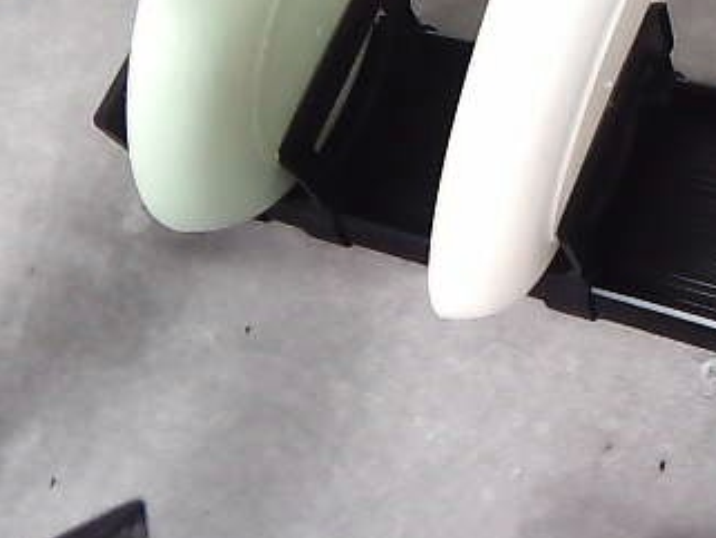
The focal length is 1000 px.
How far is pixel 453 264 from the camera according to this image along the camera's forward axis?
31.3cm

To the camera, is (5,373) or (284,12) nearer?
(284,12)

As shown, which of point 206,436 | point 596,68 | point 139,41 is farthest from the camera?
point 206,436

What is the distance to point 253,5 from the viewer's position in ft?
1.25

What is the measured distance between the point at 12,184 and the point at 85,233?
0.225ft

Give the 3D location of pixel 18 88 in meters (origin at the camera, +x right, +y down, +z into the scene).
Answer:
(-0.197, -0.105, 0.644)

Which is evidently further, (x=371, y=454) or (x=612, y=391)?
(x=371, y=454)

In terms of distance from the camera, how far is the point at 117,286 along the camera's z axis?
1.808ft

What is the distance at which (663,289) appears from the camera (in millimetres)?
413

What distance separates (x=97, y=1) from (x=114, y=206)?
14.7 cm

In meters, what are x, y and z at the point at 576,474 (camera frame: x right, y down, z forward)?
(0.090, 0.085, 0.406)

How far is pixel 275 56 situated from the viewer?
1.352ft

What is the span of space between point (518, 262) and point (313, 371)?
0.562ft

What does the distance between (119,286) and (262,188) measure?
0.14 metres

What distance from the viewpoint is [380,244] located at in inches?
18.92

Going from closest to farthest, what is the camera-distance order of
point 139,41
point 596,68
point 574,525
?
point 596,68 → point 139,41 → point 574,525

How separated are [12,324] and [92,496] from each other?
4.63 inches

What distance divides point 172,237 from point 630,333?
25.1 centimetres

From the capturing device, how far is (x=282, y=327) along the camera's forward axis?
49.7 cm

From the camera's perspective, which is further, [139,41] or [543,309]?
[543,309]

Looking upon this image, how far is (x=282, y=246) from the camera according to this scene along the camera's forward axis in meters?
0.52

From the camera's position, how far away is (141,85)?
0.37 metres

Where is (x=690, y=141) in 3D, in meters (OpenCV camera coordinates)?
(0.146, -0.057, 0.434)
